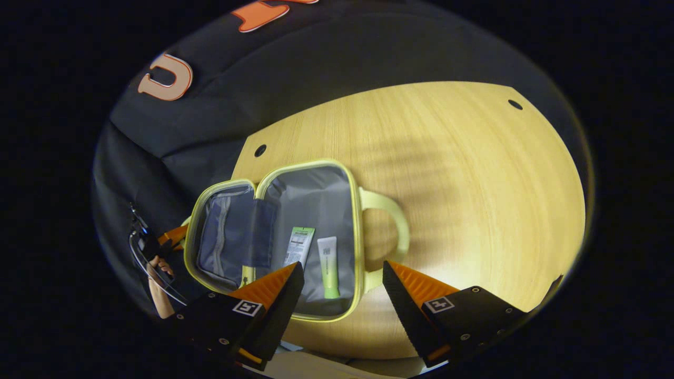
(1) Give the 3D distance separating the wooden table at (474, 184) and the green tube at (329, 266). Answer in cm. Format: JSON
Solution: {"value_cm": 30.7}
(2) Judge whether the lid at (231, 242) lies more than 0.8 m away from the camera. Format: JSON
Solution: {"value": false}
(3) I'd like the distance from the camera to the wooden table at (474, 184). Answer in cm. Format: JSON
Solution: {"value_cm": 23.3}
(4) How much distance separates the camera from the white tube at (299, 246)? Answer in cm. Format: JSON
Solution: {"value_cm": 29.6}
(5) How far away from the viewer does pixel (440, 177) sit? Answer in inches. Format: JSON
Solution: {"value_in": 10.5}
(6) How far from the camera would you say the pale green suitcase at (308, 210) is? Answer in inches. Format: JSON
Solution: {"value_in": 13.2}
